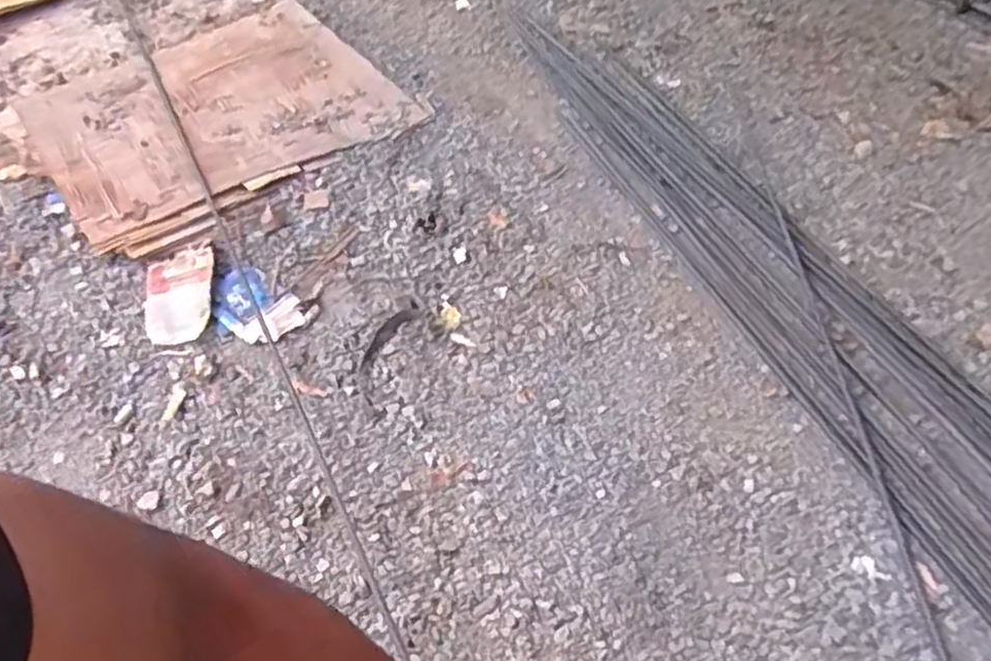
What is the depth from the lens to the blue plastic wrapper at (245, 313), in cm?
81.3
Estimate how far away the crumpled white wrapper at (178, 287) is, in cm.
82.2
